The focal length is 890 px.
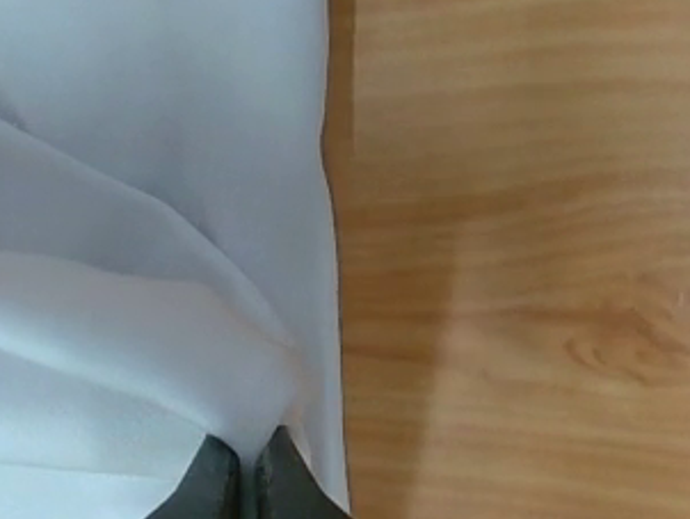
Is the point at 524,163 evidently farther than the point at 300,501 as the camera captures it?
Yes

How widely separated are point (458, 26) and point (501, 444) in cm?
9.6

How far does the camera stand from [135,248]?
0.663 ft

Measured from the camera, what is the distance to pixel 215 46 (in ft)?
0.636

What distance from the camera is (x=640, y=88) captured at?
0.599 ft

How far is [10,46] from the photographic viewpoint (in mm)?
206

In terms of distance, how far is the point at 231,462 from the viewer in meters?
0.118

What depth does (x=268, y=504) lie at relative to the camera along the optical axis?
0.103 m

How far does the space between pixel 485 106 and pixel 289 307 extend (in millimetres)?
62

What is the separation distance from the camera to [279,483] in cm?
11.0

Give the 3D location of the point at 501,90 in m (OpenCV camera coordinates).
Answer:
(0.032, -0.035, 0.190)

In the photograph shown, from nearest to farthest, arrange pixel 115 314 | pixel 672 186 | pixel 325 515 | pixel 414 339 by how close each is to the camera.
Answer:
pixel 325 515, pixel 115 314, pixel 672 186, pixel 414 339

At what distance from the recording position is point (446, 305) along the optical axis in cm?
20.6

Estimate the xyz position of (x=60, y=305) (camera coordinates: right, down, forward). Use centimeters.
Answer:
(-5.0, 0.8, 15.1)

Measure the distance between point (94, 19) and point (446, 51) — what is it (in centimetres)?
7.9

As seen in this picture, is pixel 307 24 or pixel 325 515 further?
pixel 307 24

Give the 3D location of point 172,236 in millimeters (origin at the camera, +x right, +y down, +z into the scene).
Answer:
(-40, -5, 201)

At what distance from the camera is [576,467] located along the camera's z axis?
8.25 inches

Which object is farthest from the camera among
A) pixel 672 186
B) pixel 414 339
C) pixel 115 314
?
pixel 414 339

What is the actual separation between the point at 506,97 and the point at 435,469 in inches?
3.59

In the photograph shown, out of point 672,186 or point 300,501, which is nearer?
point 300,501

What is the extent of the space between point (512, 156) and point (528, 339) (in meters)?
0.042

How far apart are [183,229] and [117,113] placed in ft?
0.103
